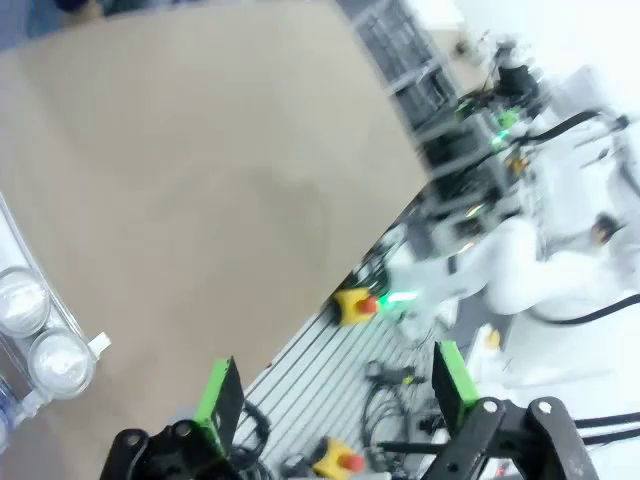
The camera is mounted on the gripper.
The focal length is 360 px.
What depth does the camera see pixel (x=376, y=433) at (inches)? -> 32.5 inches
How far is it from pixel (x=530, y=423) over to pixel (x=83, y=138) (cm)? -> 51.1 centimetres
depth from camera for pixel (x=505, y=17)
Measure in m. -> 2.771 metres
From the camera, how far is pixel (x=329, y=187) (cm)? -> 69.3 centimetres
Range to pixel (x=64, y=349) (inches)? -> 8.7 inches
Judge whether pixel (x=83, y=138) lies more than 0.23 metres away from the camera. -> Yes
